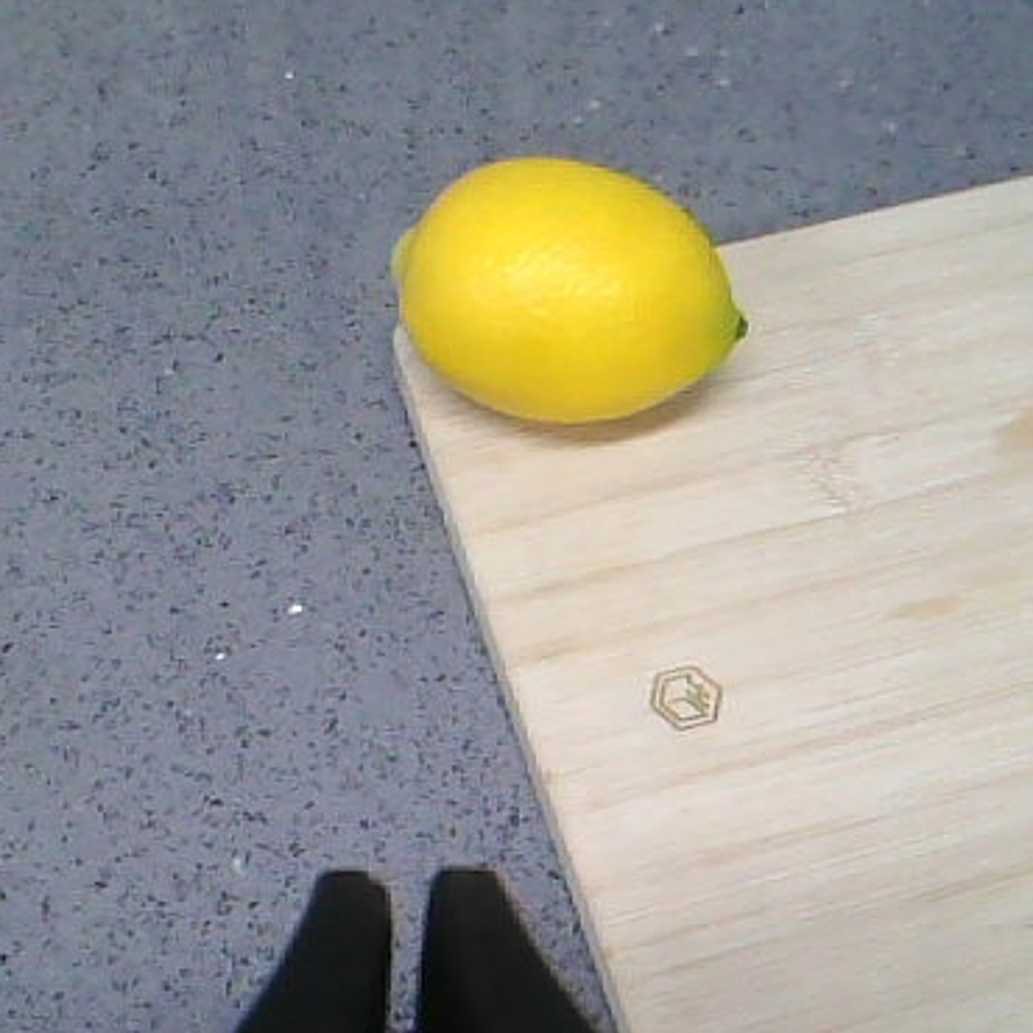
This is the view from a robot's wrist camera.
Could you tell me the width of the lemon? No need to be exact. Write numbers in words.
seven centimetres

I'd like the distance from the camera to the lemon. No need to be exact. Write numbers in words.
thirty-three centimetres

